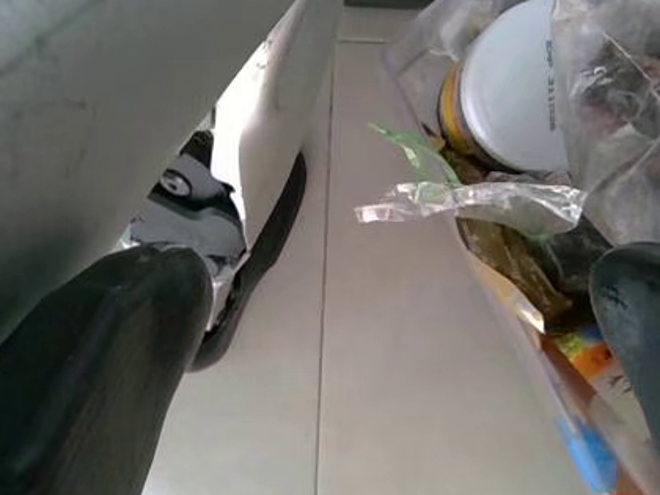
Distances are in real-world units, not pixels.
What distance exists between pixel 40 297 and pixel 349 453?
508 mm

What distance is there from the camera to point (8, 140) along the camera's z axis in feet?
0.23

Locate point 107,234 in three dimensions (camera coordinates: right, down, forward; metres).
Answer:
(-0.033, -0.002, 0.096)

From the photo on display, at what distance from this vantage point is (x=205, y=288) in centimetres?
10.2

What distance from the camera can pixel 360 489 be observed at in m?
0.56

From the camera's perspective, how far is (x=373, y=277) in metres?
0.56

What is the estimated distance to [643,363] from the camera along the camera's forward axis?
0.09 metres

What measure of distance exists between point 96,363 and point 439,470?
527mm

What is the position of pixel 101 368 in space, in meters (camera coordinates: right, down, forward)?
(-0.023, 0.012, 0.067)

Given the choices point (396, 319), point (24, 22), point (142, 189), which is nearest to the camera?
point (24, 22)

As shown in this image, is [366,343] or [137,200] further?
[366,343]

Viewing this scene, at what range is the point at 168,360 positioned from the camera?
0.09m

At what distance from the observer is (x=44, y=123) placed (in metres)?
0.07

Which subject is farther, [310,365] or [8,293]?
[310,365]

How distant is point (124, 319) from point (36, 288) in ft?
0.05

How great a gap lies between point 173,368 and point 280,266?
1.549ft

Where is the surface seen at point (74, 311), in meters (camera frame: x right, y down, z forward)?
(-0.028, 0.007, 0.072)

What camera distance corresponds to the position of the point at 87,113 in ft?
0.26

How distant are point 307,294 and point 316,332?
1.32 inches

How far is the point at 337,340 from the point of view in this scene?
55.8 cm

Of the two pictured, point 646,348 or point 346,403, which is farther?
point 346,403

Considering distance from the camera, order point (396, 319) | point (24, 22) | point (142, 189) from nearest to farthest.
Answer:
point (24, 22) → point (142, 189) → point (396, 319)

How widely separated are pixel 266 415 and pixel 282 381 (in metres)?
0.03
